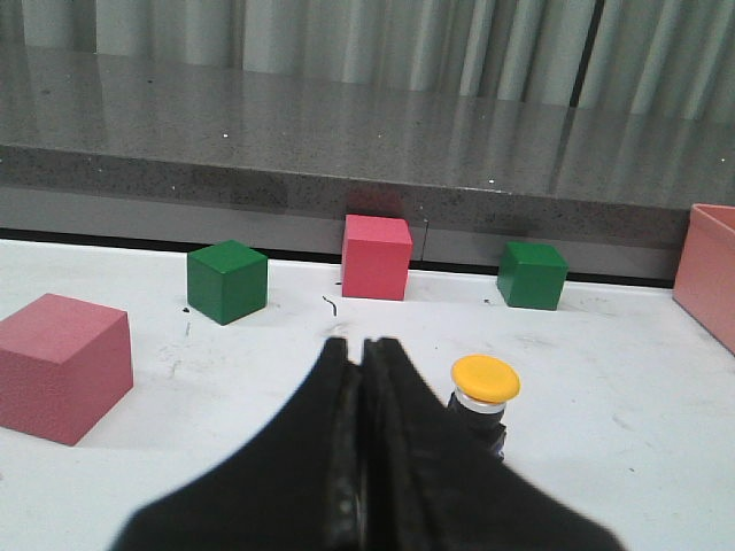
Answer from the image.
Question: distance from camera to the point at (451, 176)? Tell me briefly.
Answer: Looks like 59.1 cm.

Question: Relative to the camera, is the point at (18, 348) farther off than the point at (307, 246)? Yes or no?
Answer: no

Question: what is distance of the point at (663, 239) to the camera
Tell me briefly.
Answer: 59.0 cm.

